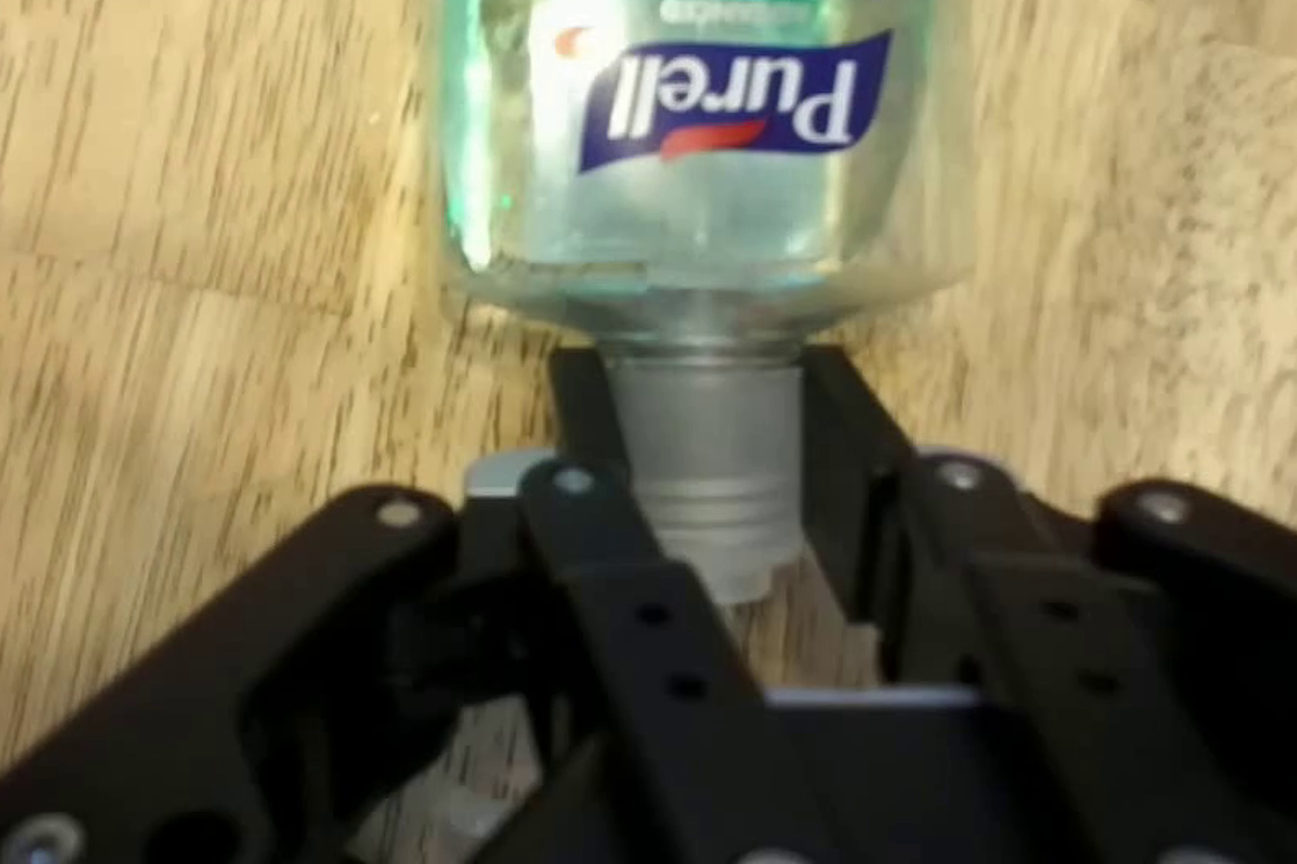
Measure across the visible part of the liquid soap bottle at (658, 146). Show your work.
Physical span: about 6.7 cm
Opposite edges: (437, 149), (966, 143)
Span in the image = sqrt((966 - 437)^2 + (149 - 143)^2) = 529 px
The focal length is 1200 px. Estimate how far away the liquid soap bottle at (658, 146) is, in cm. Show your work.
Depth = focal length * physical span / span in the image = 1200 * 6.7 / 529 = 15.2 cm
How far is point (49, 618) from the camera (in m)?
0.17
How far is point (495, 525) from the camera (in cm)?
12.7
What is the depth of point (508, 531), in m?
0.13
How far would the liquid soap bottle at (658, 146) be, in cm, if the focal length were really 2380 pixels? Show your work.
Depth = focal length * physical span / span in the image = 2380 * 6.7 / 529 = 30.1 cm
